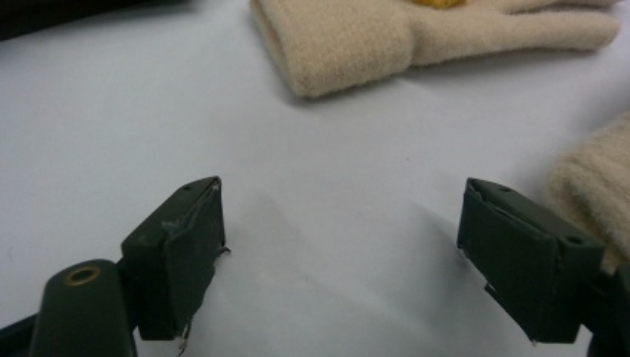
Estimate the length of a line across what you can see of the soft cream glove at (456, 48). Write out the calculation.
True size ≈ 15.6 cm
Opposite edges: (269, 48), (598, 48)
Size in pixels = 598 - 269 = 329 px
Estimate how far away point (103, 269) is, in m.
0.060
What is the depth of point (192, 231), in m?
0.070
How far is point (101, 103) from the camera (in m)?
0.132
